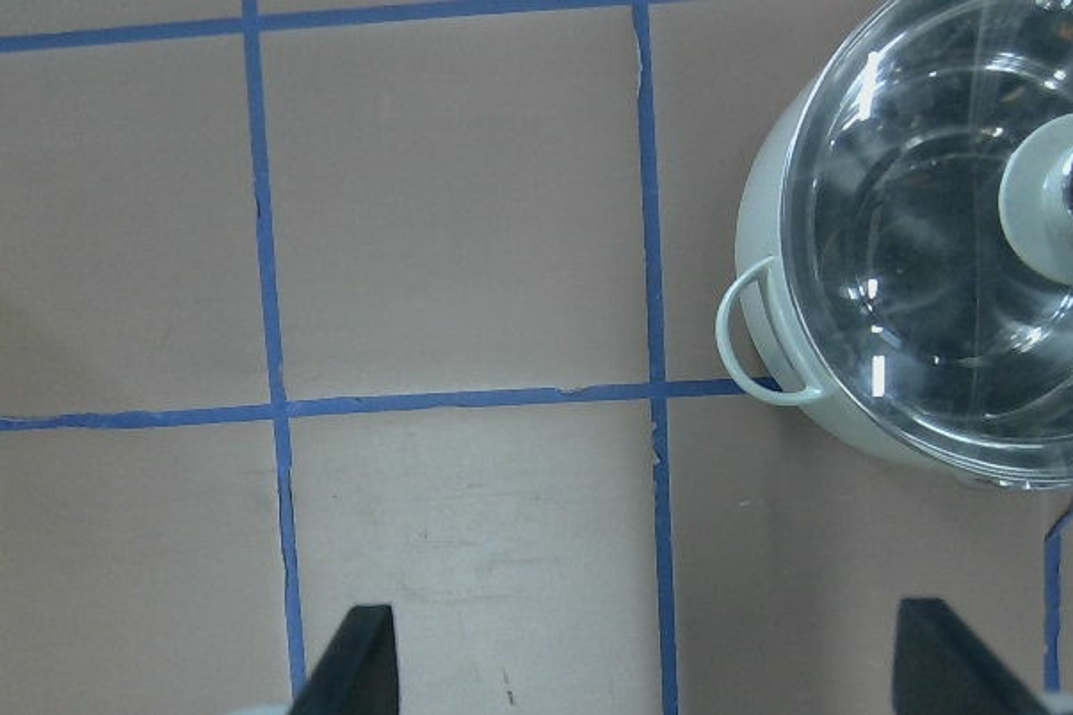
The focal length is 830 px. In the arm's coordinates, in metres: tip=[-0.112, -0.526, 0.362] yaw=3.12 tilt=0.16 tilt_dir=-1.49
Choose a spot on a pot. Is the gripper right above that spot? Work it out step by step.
Pot: pixel (961, 267)
Where the gripper would land: (626, 459)
Offset right in the image ≈ 0.180 m
Offset up in the image ≈ 0.106 m
Image right, in the arm's axes = (cos(yaw), sin(yaw)) = (cos(3.12), sin(3.12)) = (-1.000, 0.022)
Image up, in the arm's axes = (-sin(yaw), cos(yaw)) = (-0.022, -1.000)
Move = offset right · image right + offset up · image up = 0.180 · (-1.000, 0.022) + 0.106 · (-0.022, -1.000) = (-0.182, -0.102) m
Target = tip + move = (-0.112, -0.526) + (-0.182, -0.102) = (-0.294, -0.628) m
Length of the move = √((-0.182)² + (-0.102)²) = 0.209 m
Lined up (within 0.02 m)? 0.209 ≥ 0.02, so no
